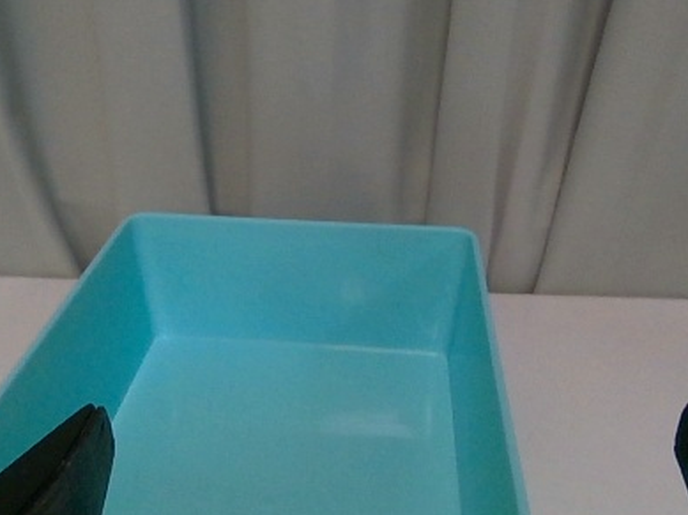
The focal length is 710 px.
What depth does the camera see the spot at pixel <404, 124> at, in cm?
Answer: 50.7cm
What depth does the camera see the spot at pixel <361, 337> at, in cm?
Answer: 51.5cm
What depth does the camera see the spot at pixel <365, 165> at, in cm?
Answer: 52.0cm
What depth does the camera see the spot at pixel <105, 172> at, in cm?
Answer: 53.6cm
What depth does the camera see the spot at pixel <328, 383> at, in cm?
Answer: 48.6cm
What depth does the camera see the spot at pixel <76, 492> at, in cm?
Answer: 8.6cm
